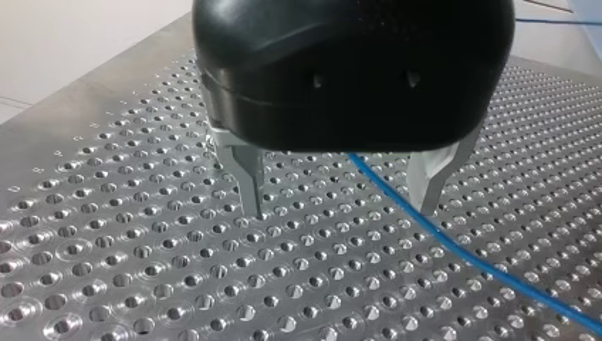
Straight-line distance, the perforated table at 142,235 to point 500,198: 261 mm.
Comparing the perforated table at 142,235 and point 122,39, the more distant object is point 122,39.
Seen from the camera, point 148,259 lies at a depth of 218 mm.
